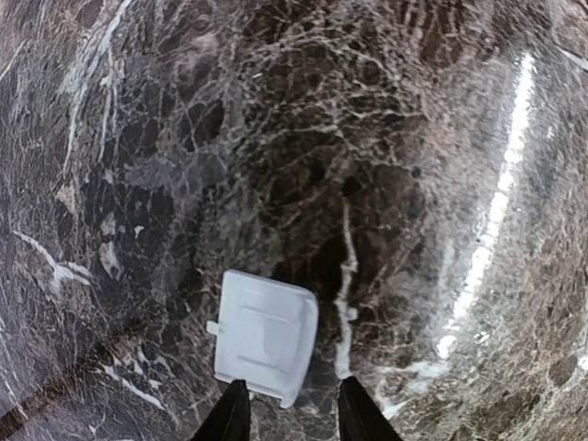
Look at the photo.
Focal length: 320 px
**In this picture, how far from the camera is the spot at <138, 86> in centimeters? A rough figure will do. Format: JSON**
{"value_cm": 10}

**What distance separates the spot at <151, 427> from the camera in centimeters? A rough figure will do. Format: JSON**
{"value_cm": 14}

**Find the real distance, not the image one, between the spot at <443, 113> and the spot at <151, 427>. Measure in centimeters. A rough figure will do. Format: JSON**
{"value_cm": 20}

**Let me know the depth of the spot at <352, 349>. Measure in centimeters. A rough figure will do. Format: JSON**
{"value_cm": 11}

